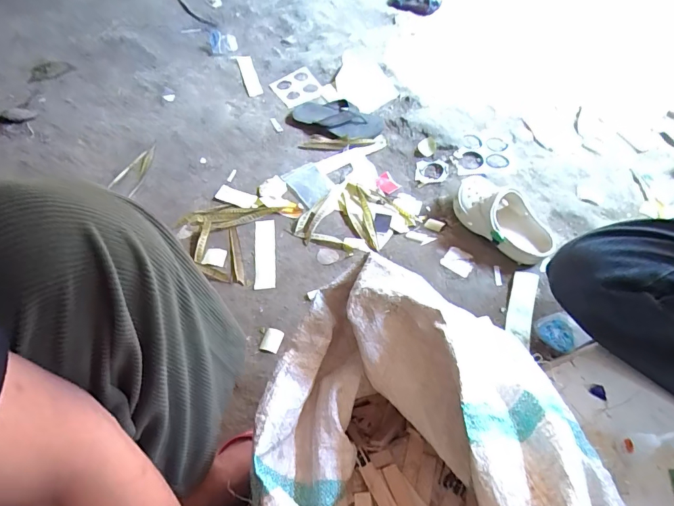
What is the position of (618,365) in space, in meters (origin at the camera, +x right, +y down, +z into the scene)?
(0.402, 0.161, 0.568)

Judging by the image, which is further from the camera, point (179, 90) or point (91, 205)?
point (179, 90)

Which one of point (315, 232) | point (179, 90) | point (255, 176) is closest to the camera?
point (315, 232)

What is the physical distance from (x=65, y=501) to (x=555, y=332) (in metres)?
0.70

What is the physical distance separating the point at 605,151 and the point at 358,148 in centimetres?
59.7

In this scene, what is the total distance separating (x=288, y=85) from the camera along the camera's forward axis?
120.1 cm

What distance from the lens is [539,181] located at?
3.007ft

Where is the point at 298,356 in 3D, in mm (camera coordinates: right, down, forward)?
(-49, 131, 504)

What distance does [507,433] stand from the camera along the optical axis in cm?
36.7

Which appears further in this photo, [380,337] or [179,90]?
[179,90]

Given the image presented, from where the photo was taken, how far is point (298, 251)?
35.00 inches

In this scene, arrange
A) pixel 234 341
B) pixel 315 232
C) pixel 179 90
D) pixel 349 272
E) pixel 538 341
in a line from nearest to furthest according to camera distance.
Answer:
pixel 234 341 < pixel 349 272 < pixel 538 341 < pixel 315 232 < pixel 179 90

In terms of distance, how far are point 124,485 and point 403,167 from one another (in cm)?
89.9

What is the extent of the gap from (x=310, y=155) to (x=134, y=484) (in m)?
0.91

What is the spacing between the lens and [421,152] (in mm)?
1026

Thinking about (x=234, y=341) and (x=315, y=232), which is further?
(x=315, y=232)

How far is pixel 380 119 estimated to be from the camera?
3.509 feet

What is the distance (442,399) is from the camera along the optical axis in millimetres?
428

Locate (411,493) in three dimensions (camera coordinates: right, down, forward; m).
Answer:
(0.089, 0.288, 0.477)

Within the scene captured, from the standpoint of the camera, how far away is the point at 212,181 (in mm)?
1017

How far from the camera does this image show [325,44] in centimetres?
127.9

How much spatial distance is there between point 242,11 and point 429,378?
129.9 cm

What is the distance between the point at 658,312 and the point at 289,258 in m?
0.63
